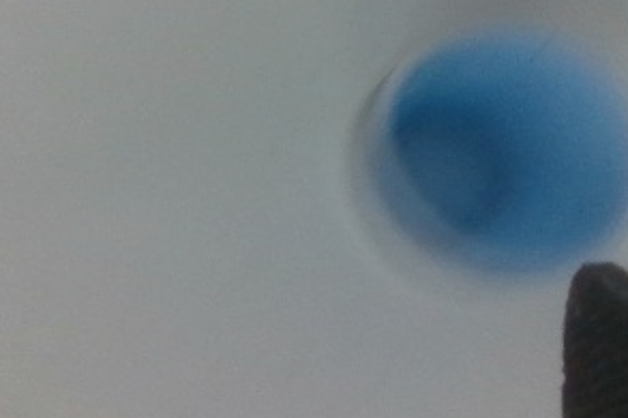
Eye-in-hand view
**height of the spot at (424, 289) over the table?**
About 0 mm.

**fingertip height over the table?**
About 218 mm.

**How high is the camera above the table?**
About 340 mm.

